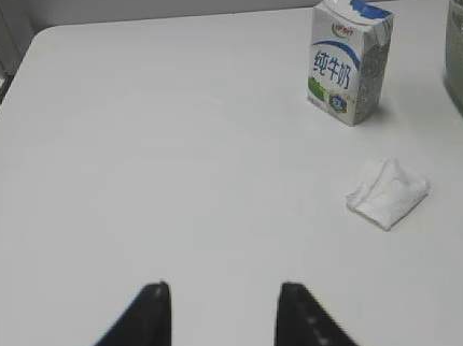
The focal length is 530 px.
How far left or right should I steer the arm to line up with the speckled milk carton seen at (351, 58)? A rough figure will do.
Right: 112 millimetres
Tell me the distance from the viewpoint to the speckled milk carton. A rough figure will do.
447 millimetres
